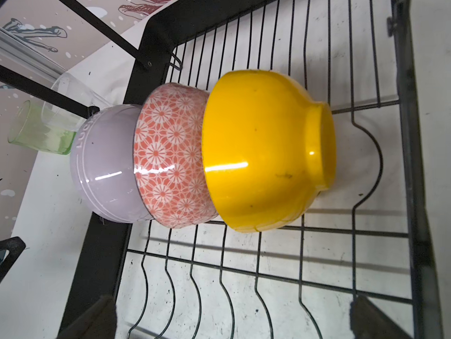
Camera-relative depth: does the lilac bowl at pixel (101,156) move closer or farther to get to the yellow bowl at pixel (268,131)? closer
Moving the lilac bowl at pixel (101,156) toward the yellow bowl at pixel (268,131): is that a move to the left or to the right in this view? right
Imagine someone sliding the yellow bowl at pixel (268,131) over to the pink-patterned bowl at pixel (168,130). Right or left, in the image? left
